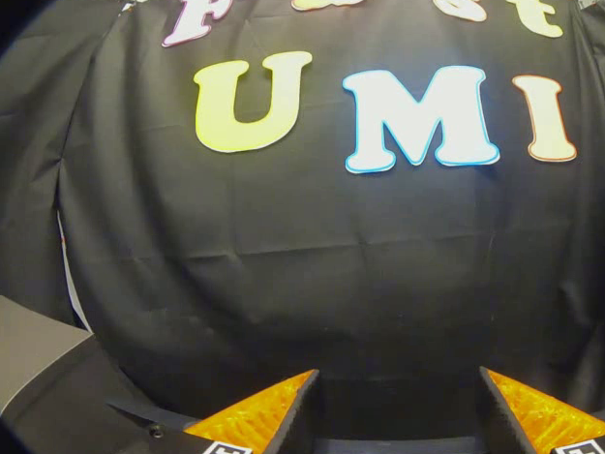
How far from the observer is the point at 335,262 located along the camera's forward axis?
2.383 ft

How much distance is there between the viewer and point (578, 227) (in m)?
0.605

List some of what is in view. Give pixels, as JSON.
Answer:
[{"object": "raised lid", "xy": [407, 447]}]

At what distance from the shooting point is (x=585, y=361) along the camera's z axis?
22.54 inches

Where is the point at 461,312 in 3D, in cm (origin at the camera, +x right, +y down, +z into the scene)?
(37.7, 23.9, 67.3)

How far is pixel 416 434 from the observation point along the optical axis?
2.328 feet

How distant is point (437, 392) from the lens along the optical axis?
27.18 inches

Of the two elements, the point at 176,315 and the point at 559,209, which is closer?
the point at 559,209

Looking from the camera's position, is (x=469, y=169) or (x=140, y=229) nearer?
(x=469, y=169)

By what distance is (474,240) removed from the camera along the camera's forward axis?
66.2cm

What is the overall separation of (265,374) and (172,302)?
13.12 inches

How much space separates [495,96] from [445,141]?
0.224 metres

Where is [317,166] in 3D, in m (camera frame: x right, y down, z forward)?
(0.031, -0.164, 0.738)

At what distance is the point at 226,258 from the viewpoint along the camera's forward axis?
776 mm

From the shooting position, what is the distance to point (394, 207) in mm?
698

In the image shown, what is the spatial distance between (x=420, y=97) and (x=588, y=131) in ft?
1.653

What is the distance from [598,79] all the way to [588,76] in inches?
1.84
